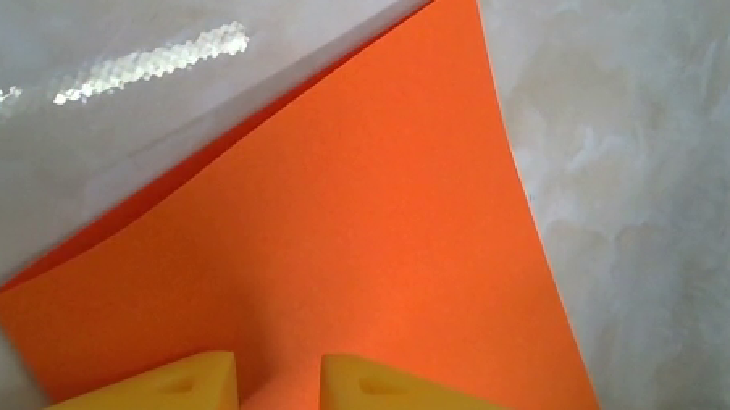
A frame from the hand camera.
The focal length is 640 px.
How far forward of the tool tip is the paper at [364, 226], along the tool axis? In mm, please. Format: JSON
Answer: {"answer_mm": 23}
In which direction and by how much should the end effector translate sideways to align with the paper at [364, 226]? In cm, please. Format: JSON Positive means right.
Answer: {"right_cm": 1.5}
